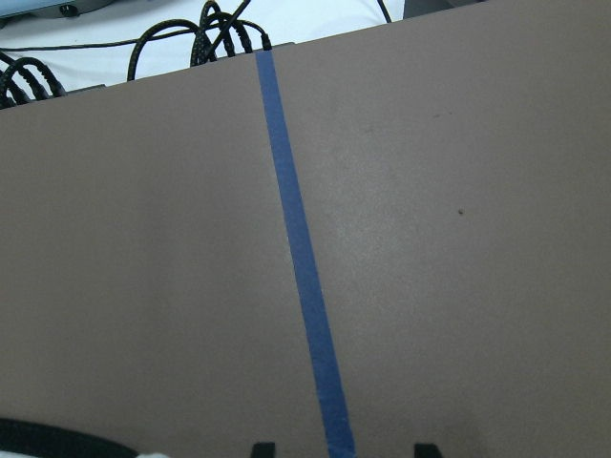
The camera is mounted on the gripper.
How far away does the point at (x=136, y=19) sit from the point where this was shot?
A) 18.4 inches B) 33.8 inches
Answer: A) 18.4 inches
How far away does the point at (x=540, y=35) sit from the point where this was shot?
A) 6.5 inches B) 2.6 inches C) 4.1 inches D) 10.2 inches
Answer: D) 10.2 inches
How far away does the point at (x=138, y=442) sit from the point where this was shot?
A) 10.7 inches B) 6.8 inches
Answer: B) 6.8 inches
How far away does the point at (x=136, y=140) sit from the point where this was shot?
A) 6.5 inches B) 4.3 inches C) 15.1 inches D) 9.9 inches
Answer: D) 9.9 inches
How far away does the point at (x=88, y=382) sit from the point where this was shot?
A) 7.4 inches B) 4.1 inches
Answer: A) 7.4 inches
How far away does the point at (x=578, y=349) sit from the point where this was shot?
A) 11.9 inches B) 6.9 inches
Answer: B) 6.9 inches
